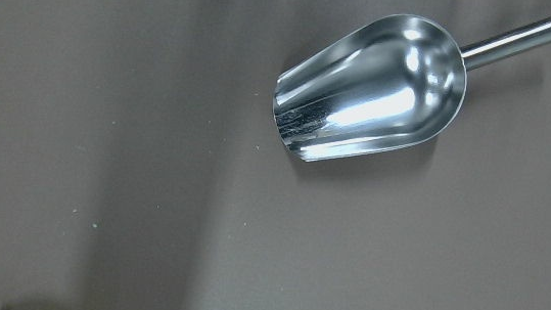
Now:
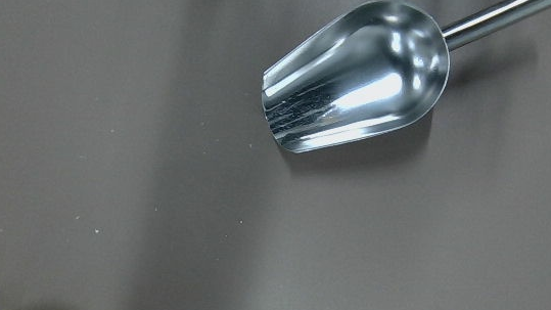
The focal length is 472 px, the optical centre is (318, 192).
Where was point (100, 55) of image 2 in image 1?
[102, 41]
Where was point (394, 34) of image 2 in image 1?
[411, 49]
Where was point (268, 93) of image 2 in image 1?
[280, 100]
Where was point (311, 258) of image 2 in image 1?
[312, 263]
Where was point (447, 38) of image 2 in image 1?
[466, 59]
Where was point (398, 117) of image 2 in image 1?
[409, 133]
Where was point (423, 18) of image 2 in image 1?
[442, 36]
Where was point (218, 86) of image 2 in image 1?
[227, 84]
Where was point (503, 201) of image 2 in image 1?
[498, 217]
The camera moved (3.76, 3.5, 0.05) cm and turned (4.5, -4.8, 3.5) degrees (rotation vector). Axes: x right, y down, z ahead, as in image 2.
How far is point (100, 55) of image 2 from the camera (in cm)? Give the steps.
In image 1: (102, 41)
Lens distortion: small
Without the rotation = (102, 41) rotated by (-4.5, 4.8, -3.5) degrees = (145, 97)
Parallax in x = 145 - 100 = 45 px
Pixels from centre = 145 - 318 = -173 px
Depth = (focal length * move right - pixels from centre * move ahead) / parallax = (472 * 3.76 - (-173) * 0.05) / 45 = (1774.72 - (-8.65)) / 45 = 1783.37 / 45 = 39.6 cm
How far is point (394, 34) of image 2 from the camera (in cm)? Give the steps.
In image 1: (411, 49)
Lens distortion: small
Without the rotation = (411, 49) rotated by (-4.5, 4.8, -3.5) degrees = (443, 80)
Parallax in x = 443 - 394 = 49 px
Pixels from centre = 443 - 318 = 125 px
Depth = (focal length * move right - pixels from centre * move ahead) / parallax = (472 * 3.76 - 125 * 0.05) / 49 = (1774.72 - 6.25) / 49 = 1768.47 / 49 = 36.1 cm
